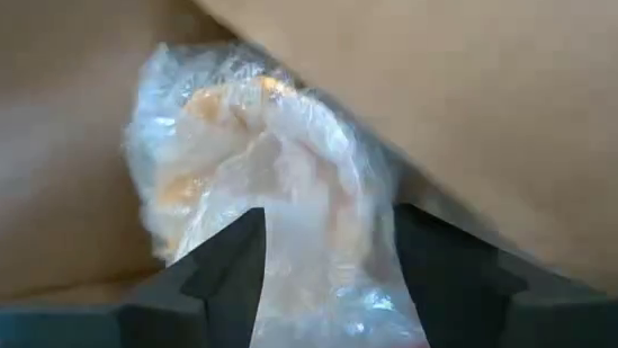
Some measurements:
The fingertips would come level with the plastic bag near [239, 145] after a forward move of 2.0 centimetres.
In the gripper's frame, the plastic bag sits relative to its pointing line, up or down, at 1.9 centimetres up.
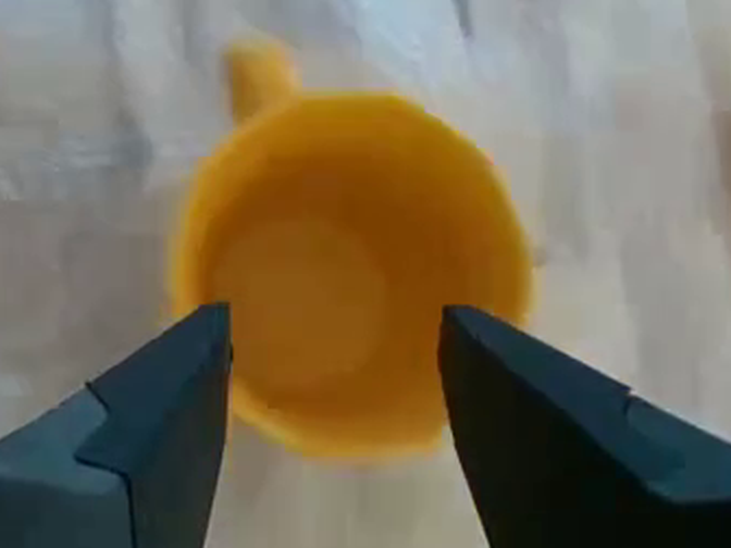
The fingertips would come level with the yellow mug after a forward move of 13.4 centimetres.
In the gripper's frame, the handle sits relative to its pointing line, up or down, at 1.4 centimetres up.
